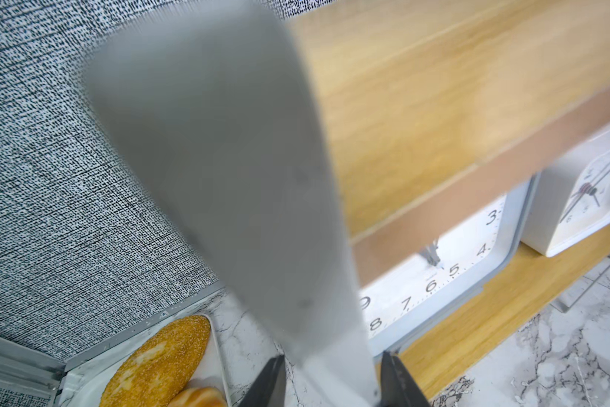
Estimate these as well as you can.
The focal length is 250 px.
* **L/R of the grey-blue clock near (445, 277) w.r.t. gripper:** right
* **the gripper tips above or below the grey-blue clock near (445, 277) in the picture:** below
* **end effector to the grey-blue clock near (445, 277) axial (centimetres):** 8.1
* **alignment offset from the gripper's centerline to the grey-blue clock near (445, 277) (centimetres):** 8.3 to the right, then 2.2 down
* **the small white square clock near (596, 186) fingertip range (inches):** 8.9
